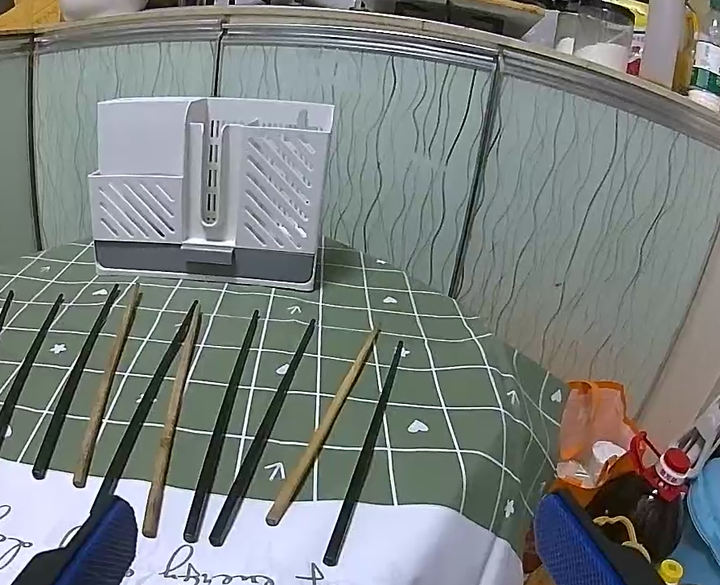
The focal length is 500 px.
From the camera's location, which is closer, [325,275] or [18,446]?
[18,446]

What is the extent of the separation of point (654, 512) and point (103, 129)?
803 millimetres

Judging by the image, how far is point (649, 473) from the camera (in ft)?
1.823

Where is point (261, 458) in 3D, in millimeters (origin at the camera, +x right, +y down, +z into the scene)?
(-62, 104, 296)

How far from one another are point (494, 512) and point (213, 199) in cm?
37.4

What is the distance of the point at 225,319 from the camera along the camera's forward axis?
43.4cm

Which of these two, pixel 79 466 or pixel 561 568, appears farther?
pixel 79 466

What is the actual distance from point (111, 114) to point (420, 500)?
45.2 cm

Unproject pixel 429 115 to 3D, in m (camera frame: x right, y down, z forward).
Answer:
(0.110, -0.282, 0.744)

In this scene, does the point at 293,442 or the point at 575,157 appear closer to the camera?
the point at 293,442

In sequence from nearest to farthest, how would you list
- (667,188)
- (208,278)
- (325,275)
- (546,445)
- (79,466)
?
(79,466), (546,445), (208,278), (325,275), (667,188)

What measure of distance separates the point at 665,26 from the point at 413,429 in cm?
82.4

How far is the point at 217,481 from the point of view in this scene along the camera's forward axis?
27.2 centimetres

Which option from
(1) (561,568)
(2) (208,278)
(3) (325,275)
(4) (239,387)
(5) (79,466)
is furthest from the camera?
(3) (325,275)

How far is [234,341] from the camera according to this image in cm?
40.6

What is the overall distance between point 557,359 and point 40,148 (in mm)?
1132

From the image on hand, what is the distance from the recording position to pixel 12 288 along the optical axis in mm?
430

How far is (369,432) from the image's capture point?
1.085 feet

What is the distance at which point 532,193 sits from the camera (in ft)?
2.443

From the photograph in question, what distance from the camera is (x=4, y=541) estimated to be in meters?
0.189

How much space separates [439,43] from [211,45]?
0.376 meters

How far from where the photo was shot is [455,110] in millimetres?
732

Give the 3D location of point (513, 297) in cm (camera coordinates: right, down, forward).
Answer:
(26.2, 0.3, 82.0)
